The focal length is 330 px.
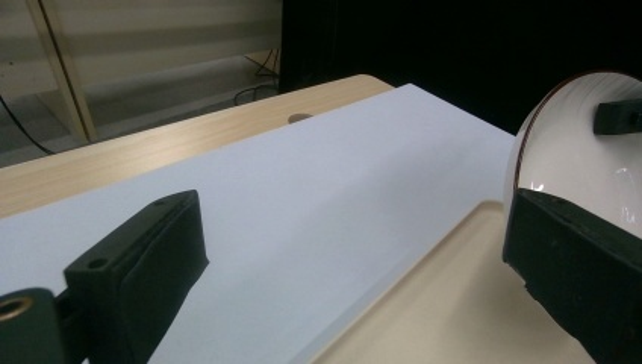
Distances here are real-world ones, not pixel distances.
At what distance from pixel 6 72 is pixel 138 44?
0.430 metres

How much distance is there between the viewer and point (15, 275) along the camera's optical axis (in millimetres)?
226

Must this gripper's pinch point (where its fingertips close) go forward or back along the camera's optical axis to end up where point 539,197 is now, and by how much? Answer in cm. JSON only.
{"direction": "back", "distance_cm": 3.4}

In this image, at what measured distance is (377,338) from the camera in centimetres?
23.2

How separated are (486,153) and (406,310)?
0.994ft

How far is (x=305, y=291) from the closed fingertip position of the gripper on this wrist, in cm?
16.2

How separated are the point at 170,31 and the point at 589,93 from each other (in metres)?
1.540

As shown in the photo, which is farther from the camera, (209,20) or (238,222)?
(209,20)

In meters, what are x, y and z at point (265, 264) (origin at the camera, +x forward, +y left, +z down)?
(0.267, 0.046, 0.067)

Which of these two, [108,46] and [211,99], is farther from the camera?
[211,99]

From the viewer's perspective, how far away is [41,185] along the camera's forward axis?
1.026 ft

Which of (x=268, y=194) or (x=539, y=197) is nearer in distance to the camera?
(x=539, y=197)

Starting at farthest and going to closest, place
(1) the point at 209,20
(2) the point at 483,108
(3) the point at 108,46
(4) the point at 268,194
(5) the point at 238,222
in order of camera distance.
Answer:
(1) the point at 209,20
(3) the point at 108,46
(2) the point at 483,108
(4) the point at 268,194
(5) the point at 238,222

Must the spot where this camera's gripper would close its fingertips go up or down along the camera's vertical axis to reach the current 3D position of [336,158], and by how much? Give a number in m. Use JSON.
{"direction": "up", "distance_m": 0.036}

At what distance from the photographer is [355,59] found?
139.1 centimetres

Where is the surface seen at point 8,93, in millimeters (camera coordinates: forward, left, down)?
(1099, 1055, -299)

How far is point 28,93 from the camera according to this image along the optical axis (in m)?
1.136

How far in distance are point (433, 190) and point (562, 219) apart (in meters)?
0.319

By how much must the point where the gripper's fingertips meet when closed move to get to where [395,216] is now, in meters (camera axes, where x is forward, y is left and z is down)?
(0.223, -0.066, 0.027)

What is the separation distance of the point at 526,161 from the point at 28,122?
1.779 m

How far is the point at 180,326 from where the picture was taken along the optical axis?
21.9 centimetres

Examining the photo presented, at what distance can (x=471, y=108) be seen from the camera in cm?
105.7

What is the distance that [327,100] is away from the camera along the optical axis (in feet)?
1.818

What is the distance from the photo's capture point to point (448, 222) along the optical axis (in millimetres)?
343

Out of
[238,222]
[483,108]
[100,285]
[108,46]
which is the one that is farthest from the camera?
[108,46]

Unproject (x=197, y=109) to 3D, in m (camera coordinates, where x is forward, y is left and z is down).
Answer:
(1.669, 0.633, -0.367)

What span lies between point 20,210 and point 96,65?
1.231m
